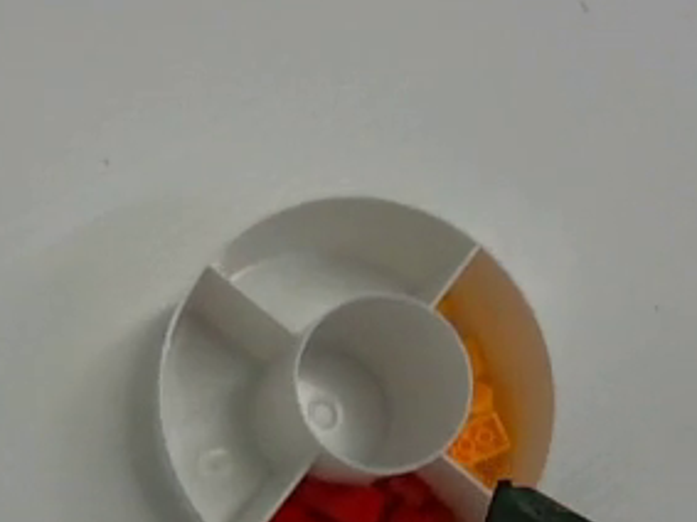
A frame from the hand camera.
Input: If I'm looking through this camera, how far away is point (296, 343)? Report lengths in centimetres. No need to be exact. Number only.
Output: 33
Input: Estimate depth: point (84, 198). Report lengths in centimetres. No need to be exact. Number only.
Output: 44
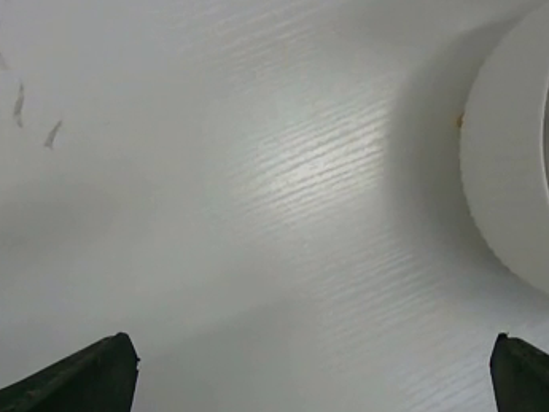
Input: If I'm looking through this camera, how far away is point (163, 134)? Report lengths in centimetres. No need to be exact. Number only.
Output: 28
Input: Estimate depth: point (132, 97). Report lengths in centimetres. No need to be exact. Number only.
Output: 28
